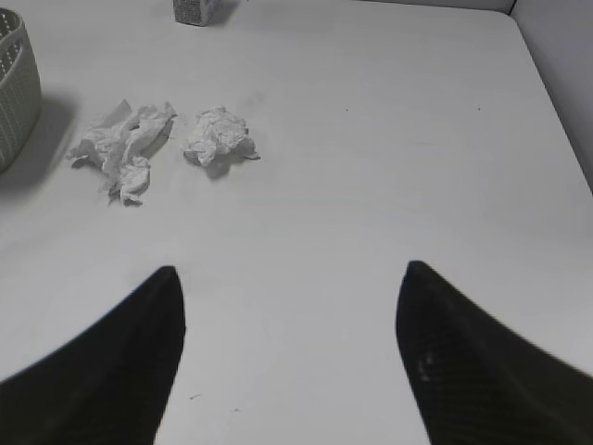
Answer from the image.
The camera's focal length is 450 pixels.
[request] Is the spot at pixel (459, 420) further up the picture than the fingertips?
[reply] Nope
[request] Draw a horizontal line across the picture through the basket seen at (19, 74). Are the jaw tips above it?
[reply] Nope
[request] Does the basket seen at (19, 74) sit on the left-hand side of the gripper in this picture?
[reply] Yep
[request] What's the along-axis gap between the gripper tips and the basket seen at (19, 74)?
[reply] About 31.8 centimeters
